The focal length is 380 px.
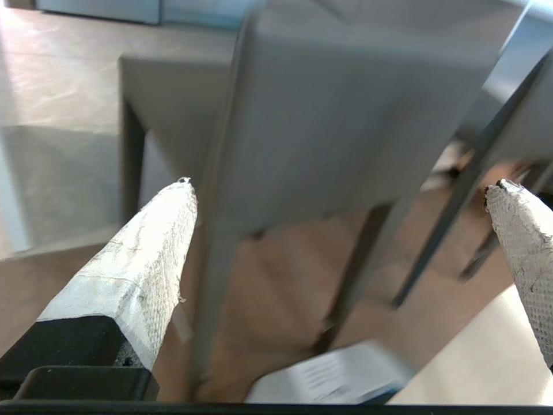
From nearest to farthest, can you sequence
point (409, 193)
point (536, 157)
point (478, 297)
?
1. point (409, 193)
2. point (536, 157)
3. point (478, 297)

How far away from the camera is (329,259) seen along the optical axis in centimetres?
121.1

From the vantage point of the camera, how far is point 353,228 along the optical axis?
1.348 meters

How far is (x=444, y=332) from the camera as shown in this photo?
3.590 feet

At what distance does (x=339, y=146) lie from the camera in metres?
0.442

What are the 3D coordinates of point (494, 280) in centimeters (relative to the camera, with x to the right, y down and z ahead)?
(80.7, 27.2, 131.5)

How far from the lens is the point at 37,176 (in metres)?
1.195

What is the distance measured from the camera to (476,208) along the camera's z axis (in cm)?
165.3

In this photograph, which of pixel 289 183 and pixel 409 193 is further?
pixel 409 193

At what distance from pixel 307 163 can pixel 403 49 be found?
0.521 ft

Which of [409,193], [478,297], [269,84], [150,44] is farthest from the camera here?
[150,44]

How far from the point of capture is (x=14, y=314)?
87.6 cm

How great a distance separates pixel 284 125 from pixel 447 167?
5.373 feet

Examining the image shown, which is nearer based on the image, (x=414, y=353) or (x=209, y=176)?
(x=209, y=176)

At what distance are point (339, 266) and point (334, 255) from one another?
4.3cm

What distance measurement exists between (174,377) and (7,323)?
380 mm

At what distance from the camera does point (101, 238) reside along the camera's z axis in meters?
1.086

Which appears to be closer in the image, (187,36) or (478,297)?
(478,297)

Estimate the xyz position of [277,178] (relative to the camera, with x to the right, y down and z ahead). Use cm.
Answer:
(0.2, -3.3, 42.9)

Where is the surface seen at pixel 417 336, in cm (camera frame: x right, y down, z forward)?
(41.6, 37.9, 106.3)

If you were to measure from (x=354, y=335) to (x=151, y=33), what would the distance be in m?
1.966

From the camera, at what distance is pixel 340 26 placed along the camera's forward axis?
0.328m

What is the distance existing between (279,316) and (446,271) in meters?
0.662
